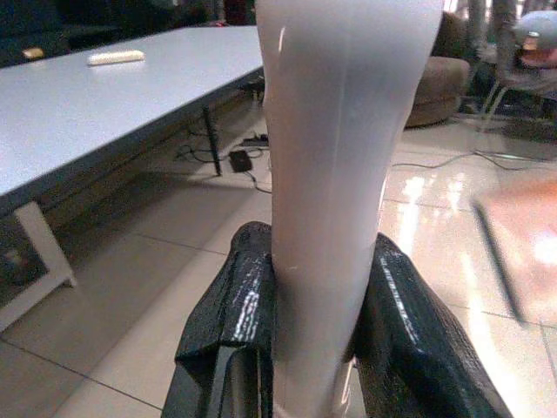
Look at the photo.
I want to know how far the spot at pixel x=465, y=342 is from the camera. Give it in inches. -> 2.4 inches.
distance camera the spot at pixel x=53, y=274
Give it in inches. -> 40.9 inches.
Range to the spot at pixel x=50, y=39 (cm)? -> 96.0 centimetres.
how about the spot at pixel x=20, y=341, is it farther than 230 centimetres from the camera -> No.
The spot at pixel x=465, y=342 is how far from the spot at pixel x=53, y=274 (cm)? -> 121.8 centimetres.
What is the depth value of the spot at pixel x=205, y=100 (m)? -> 0.533 metres.
